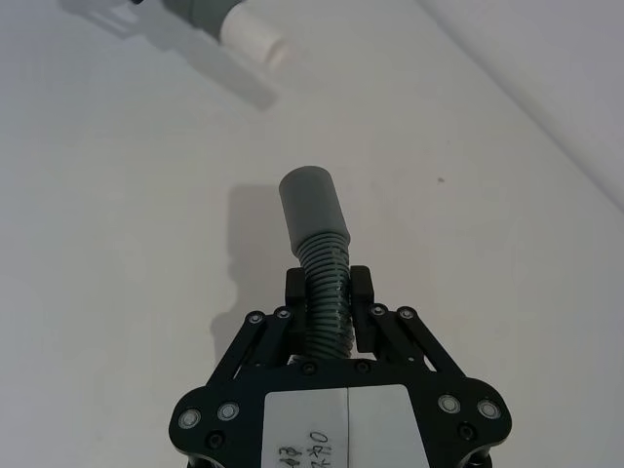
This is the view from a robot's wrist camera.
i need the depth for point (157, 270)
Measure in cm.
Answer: roughly 22.9 centimetres
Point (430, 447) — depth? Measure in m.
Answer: roughly 0.095 metres
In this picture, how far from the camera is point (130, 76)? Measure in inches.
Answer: roughly 11.0 inches
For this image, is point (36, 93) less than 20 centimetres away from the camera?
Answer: nope
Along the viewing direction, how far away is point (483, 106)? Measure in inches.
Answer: roughly 14.3 inches
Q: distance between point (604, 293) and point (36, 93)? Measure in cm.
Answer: roughly 44.5 centimetres
